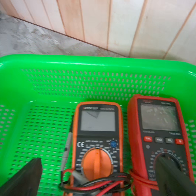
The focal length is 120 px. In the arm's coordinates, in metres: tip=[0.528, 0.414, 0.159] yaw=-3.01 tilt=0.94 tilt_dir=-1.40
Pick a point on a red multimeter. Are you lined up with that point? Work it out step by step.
Red multimeter: at (158, 124)
Where the gripper would land if it went straight down: (104, 165)
Gap right in the picture ≈ 0.082 m
Gap up in the picture ≈ 0.051 m
Picture right, in the arm's axes = (cos(yaw), sin(yaw)) = (cos(-3.01), sin(-3.01)) = (-0.991, -0.131)
Picture up, in the arm's axes = (-sin(yaw), cos(yaw)) = (0.131, -0.991)
Move = gap right * picture right + gap up * picture up = 0.082 * (-0.991, -0.131) + 0.051 * (0.131, -0.991) = (-0.075, -0.061) m
New position = tip + move = (0.528, 0.414) + (-0.075, -0.061) = (0.453, 0.353) m
Distance to move = sqrt((-0.075)^2 + (-0.061)^2) = 0.097 m
Lined up (within 0.02 m)? 0.097 >= 0.02, so no
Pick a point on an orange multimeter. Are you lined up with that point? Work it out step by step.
Orange multimeter: at (98, 135)
Where the gripper would land if it went straight down: (104, 165)
Gap right in the picture ≈ -0.008 m
Gap up in the picture ≈ 0.037 m
Picture right, in the arm's axes = (cos(yaw), sin(yaw)) = (cos(-3.01), sin(-3.01)) = (-0.991, -0.131)
Picture up, in the arm's axes = (-sin(yaw), cos(yaw)) = (0.131, -0.991)
Move = gap right * picture right + gap up * picture up = -0.008 * (-0.991, -0.131) + 0.037 * (0.131, -0.991) = (0.013, -0.036) m
New position = tip + move = (0.528, 0.414) + (0.013, -0.036) = (0.541, 0.378) m
Distance to move = sqrt(0.013^2 + (-0.036)^2) = 0.038 m
Lined up (within 0.02 m)? 0.038 >= 0.02, so no
